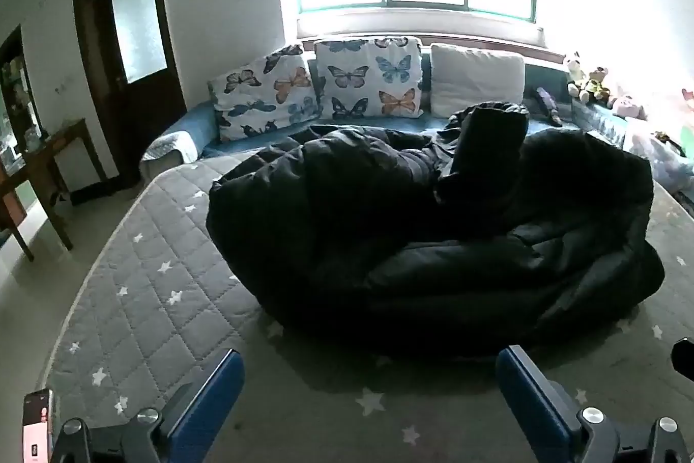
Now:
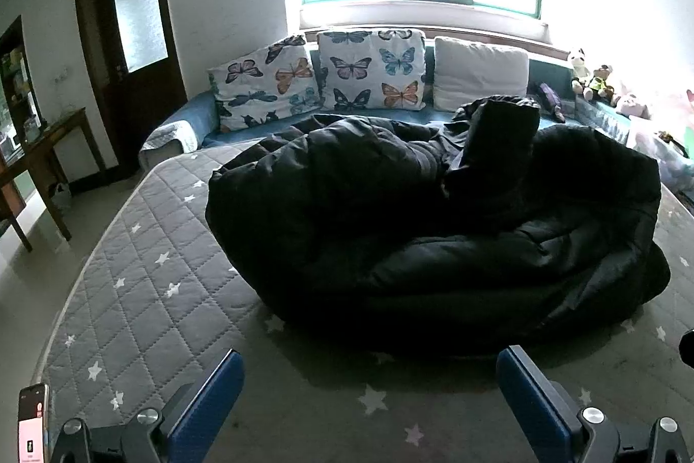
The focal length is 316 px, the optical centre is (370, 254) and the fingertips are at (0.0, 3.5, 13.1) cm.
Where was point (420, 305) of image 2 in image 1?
[415, 308]
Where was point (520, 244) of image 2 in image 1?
[513, 247]
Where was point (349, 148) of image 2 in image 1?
[344, 158]
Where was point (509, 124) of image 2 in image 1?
[497, 131]
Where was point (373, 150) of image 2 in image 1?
[366, 159]
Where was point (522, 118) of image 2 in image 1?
[511, 124]
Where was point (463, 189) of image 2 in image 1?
[455, 195]
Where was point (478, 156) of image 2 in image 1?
[468, 163]
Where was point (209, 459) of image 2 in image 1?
[210, 460]
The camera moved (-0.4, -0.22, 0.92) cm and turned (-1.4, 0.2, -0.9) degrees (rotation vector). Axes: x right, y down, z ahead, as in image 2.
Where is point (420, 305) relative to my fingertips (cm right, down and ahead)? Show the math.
Same point in image 1: (415, 308)
Lens distortion: small
Without the rotation = (415, 308) rotated by (1.4, -0.2, 0.9) degrees = (413, 301)
Parallax in x = 413 - 420 = -7 px, too small to triangulate
Depth ≈ 25.0 cm
Right of the camera = (x - centre x) · depth / focal length = (420 - 370) · 25.0 / 316 = 4.0 cm
Down from the camera = (y - centre y) · depth / focal length = (305 - 254) · 25.0 / 316 = 4.0 cm
Offset = (right, down, depth) - fingertips = (4.0, 4.0, 25.0) - (0.0, 3.5, 13.1) = (4.0, 0.5, 11.9) cm
Would the fingertips close on that exact spot? no
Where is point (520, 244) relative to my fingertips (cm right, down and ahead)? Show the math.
Same point in image 1: (513, 247)
Lens distortion: small
Without the rotation = (513, 247) rotated by (1.4, -0.2, 0.9) degrees = (512, 242)
Parallax in x = 512 - 520 = -8 px, too small to triangulate
Depth ≈ 26.9 cm
Right of the camera ≈ 13.9 cm
Down from the camera ≈ -0.9 cm
Offset = (right, down, depth) - fingertips = (13.9, -0.9, 26.9) - (0.0, 3.5, 13.1) = (13.9, -4.4, 13.8) cm
Would the fingertips close on that exact spot? no
